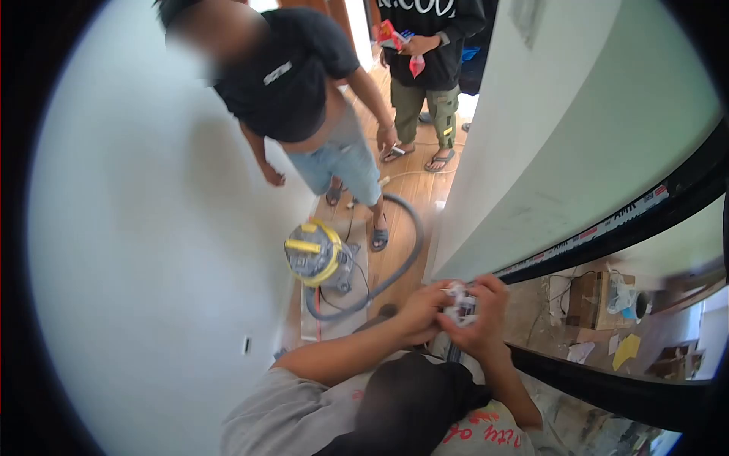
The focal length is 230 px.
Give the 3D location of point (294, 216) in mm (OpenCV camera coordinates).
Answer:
(-585, -99, 1441)

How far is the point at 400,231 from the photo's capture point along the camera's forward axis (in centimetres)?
147.0

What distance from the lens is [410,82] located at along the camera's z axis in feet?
3.023

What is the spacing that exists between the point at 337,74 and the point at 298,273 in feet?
2.757

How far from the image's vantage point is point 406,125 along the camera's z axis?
131.4 cm

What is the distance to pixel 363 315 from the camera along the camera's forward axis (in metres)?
1.329

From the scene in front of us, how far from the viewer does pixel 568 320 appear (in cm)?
123.2

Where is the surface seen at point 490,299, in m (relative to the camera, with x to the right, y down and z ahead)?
(0.152, 0.097, 0.299)

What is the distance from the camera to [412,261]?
56.50 inches

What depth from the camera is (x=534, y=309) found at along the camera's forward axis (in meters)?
1.326

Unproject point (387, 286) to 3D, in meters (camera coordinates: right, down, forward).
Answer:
(0.016, 0.330, 1.374)

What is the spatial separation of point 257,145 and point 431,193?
112.1 centimetres

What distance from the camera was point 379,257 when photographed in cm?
141.6

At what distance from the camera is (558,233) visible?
35.6 cm
